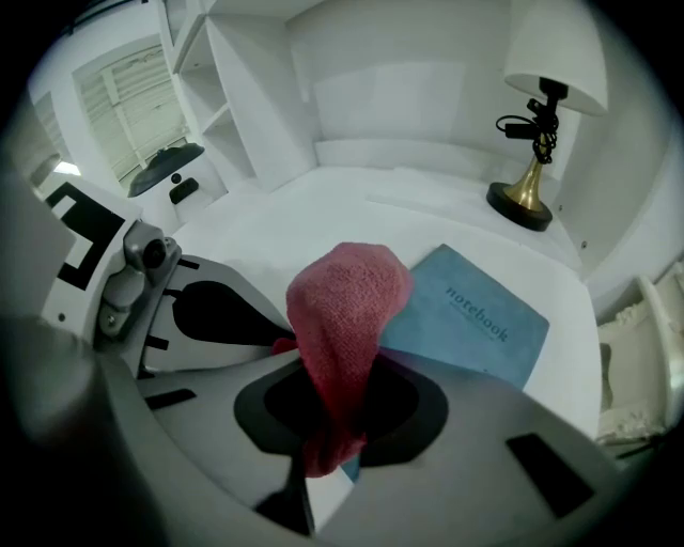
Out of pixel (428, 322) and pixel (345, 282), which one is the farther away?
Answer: Pixel (428, 322), it's more distant.
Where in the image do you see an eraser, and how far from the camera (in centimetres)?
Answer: I don't see the eraser anywhere in the frame.
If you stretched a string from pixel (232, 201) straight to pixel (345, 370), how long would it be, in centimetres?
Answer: Approximately 57.3 centimetres.
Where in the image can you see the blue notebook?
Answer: (469, 310)
